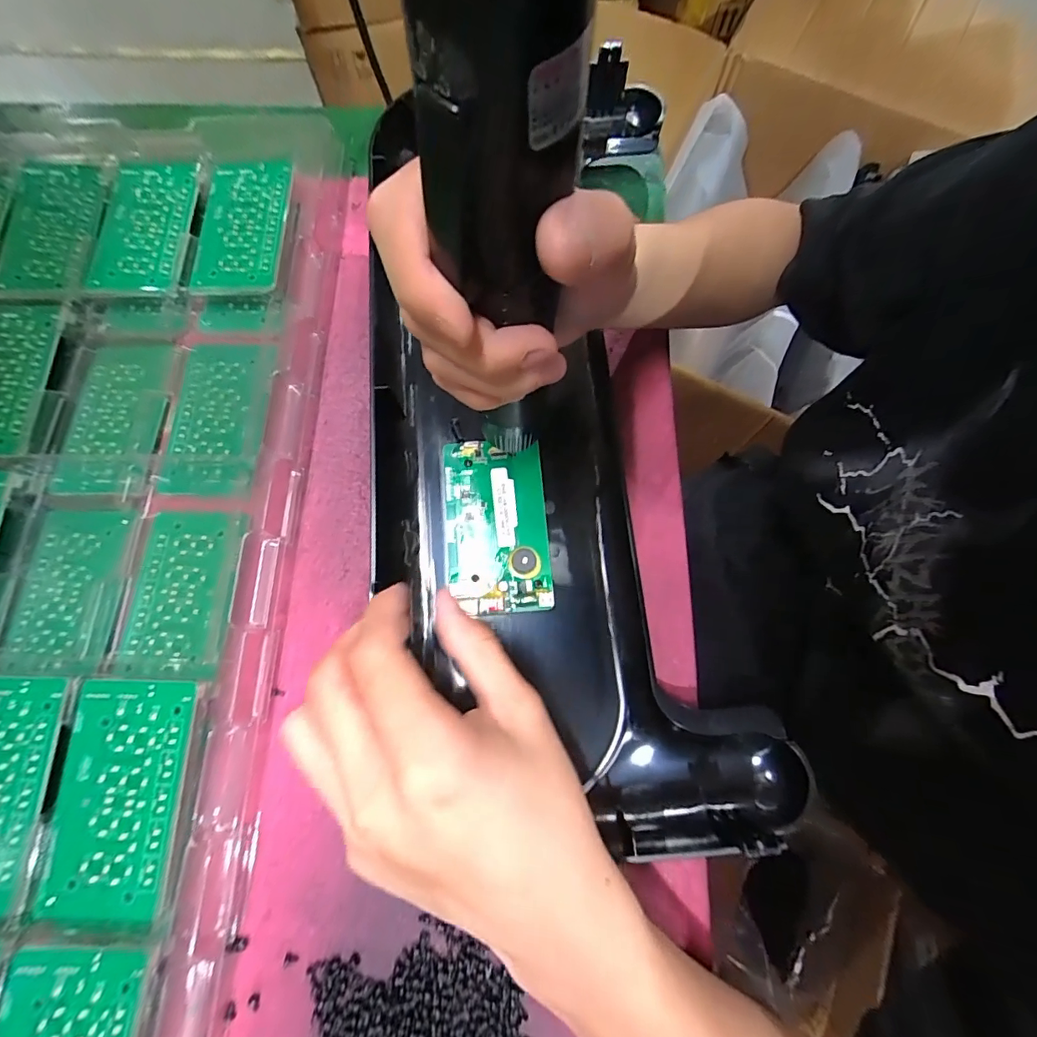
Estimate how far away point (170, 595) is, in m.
0.274
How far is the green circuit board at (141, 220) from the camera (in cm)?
33.6
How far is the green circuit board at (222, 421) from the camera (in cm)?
30.7
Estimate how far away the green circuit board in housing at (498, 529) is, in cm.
28.8
